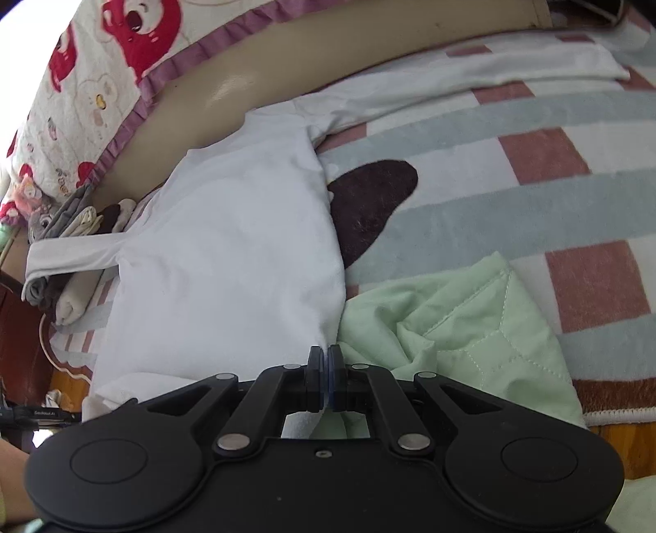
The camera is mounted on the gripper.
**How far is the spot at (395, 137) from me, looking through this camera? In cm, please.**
32.5

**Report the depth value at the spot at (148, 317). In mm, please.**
397

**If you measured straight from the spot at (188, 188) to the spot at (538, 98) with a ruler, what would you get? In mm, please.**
589

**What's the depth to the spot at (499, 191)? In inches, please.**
9.0

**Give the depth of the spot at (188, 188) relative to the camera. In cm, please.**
53.6

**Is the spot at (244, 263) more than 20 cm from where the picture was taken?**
Yes.

